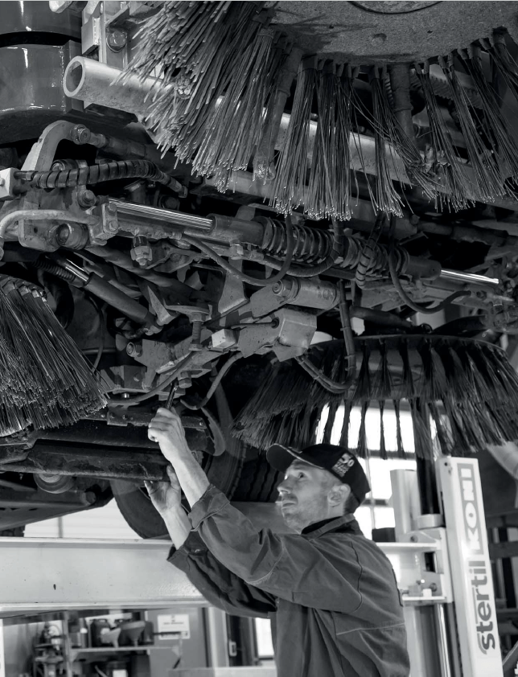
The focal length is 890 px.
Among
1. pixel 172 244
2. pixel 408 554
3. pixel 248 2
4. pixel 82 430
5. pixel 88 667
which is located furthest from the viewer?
pixel 88 667

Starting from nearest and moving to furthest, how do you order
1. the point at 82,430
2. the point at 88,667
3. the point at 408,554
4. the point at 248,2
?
the point at 248,2 < the point at 82,430 < the point at 408,554 < the point at 88,667

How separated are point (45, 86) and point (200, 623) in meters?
11.4

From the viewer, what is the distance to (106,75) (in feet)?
5.56

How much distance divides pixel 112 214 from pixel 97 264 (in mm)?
427

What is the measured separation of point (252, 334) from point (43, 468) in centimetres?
75

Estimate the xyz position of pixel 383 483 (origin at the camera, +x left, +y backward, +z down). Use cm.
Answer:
(-169, -1214, 198)

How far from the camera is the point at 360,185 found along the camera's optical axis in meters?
2.32

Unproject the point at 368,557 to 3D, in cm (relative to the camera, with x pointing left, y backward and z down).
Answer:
(-33, -265, 65)

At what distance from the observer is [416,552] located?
3723 mm

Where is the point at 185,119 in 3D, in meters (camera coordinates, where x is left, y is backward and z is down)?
(0.14, -1.71, -0.42)

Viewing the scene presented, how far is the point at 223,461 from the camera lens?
3250mm

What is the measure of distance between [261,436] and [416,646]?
1.30m

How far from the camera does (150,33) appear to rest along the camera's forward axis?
158 cm

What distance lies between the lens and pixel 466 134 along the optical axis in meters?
1.92

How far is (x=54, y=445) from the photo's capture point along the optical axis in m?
2.70

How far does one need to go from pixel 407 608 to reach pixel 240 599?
1107 mm

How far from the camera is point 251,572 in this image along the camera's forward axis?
2312 mm

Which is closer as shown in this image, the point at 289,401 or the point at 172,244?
the point at 172,244

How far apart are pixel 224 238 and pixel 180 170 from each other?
0.62ft

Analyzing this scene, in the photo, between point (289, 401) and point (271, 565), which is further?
point (289, 401)

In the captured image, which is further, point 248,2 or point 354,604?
point 354,604

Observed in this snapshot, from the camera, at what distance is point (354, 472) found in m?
2.92
